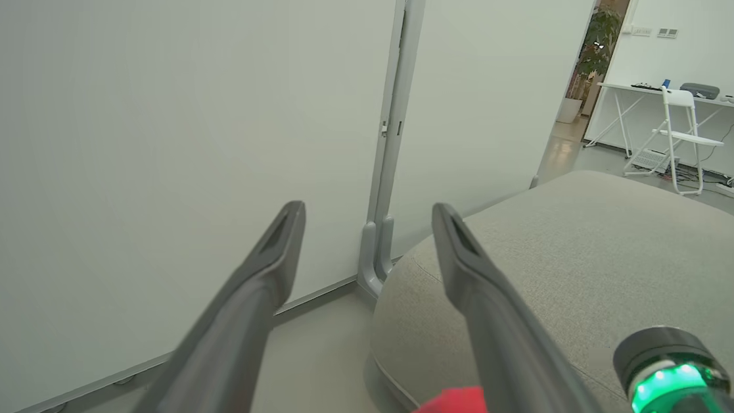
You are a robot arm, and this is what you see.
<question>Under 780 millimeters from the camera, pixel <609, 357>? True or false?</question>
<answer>true</answer>
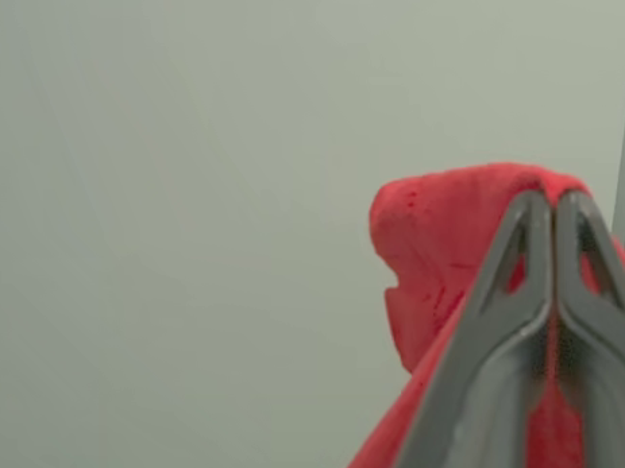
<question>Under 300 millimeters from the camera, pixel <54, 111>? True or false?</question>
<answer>false</answer>
